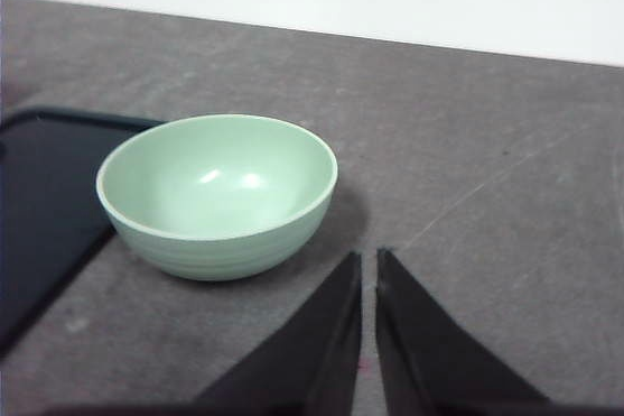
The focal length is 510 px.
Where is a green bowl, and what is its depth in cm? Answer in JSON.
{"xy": [219, 191], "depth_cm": 36.7}
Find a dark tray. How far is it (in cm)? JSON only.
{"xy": [39, 197], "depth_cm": 35.0}
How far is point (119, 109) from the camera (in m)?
0.478
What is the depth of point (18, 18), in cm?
67.6
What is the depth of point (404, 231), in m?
0.353
